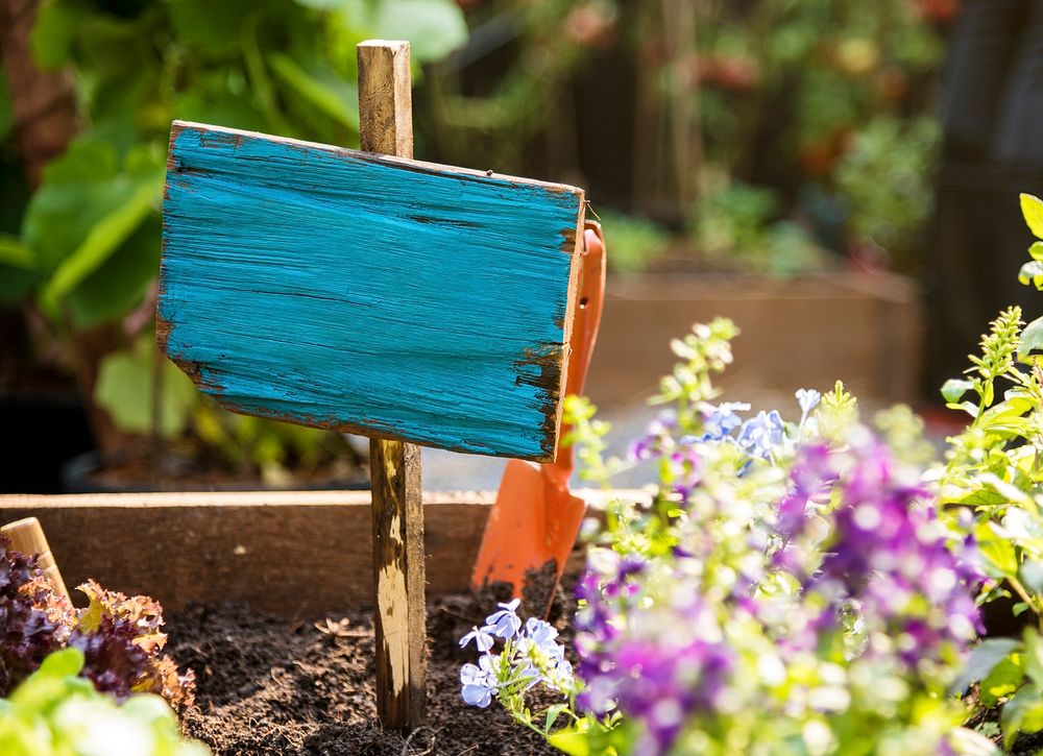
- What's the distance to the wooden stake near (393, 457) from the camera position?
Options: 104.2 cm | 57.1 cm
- 104.2 cm
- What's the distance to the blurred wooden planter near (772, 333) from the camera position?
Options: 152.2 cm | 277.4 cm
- 277.4 cm
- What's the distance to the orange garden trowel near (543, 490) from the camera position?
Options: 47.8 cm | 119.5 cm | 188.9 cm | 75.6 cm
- 119.5 cm
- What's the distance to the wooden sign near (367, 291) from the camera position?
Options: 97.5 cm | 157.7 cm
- 97.5 cm
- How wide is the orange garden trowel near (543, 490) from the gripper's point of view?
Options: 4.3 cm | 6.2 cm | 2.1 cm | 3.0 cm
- 6.2 cm
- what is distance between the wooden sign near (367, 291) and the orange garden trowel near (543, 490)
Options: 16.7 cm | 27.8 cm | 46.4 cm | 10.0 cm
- 27.8 cm
